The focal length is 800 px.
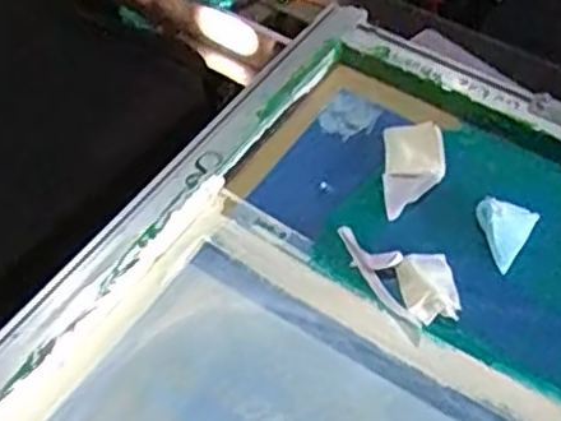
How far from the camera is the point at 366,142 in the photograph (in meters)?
0.746

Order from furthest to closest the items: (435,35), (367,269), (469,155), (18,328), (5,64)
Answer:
1. (5,64)
2. (435,35)
3. (469,155)
4. (367,269)
5. (18,328)

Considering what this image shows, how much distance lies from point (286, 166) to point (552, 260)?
24.2 centimetres

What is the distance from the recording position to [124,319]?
611mm

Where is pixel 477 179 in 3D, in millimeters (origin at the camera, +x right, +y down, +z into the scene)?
(175, -28, 716)

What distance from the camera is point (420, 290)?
0.634 metres

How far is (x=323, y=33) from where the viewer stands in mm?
809

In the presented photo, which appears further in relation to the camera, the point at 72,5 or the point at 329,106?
the point at 72,5

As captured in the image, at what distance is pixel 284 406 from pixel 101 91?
577 millimetres

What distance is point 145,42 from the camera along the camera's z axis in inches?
39.43

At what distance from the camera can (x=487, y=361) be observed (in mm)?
611

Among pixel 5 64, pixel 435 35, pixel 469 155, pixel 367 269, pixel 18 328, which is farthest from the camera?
pixel 5 64

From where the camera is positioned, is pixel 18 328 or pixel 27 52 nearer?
pixel 18 328

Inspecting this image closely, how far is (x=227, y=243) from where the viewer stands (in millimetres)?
667

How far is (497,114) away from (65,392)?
46.0cm

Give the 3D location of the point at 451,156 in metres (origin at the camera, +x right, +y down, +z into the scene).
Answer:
(0.156, -0.049, 0.734)

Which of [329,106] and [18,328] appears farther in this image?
[329,106]

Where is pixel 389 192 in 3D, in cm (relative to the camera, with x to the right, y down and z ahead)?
(9.6, -1.6, 70.5)

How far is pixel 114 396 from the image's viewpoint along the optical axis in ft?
1.871

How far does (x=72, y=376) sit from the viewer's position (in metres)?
0.577

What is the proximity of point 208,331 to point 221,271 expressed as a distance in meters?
0.059

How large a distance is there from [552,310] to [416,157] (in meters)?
0.180

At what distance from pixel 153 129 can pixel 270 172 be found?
0.295 m
